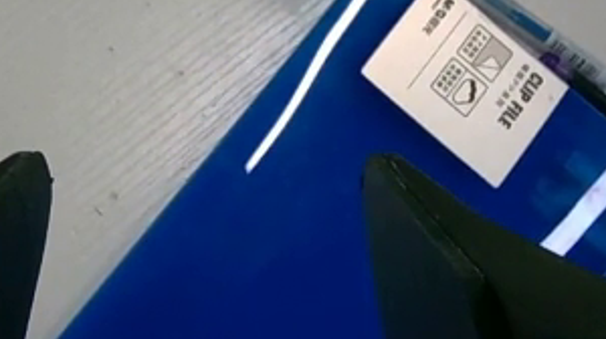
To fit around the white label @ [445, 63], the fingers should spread 7 centimeters.
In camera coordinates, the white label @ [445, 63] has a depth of 30 centimeters.
